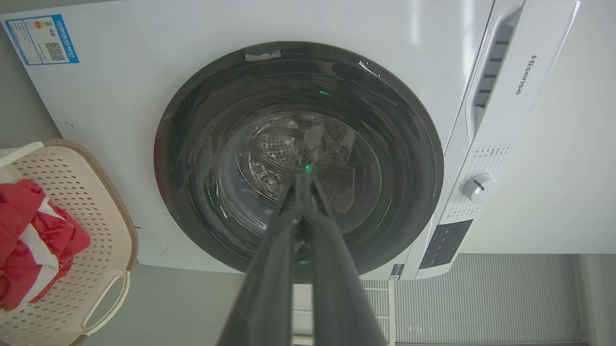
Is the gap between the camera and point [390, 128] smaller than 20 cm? No
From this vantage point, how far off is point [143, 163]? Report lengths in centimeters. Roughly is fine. ~46 cm
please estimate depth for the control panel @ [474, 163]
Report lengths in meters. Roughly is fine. ~0.43 m
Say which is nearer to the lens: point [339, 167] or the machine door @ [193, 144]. The machine door @ [193, 144]
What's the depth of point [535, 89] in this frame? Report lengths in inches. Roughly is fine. ~14 in
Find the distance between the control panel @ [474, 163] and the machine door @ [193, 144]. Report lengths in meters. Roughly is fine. ~0.50 m
